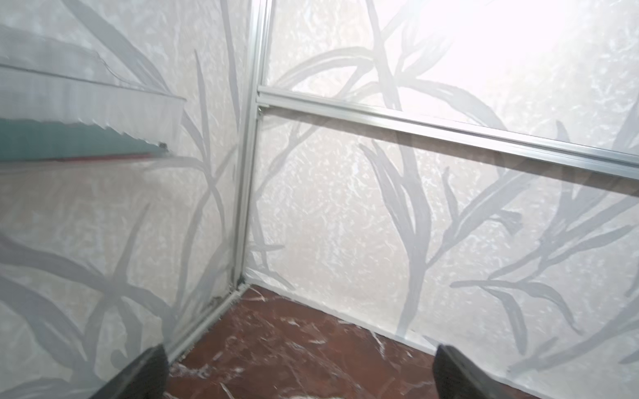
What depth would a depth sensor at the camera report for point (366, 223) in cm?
56.5 cm
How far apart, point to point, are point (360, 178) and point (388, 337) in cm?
30.1 cm
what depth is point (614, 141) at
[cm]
43.9 cm
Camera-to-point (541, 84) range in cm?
44.5 cm
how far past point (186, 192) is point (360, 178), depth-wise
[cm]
9.6 cm
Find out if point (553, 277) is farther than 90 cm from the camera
No
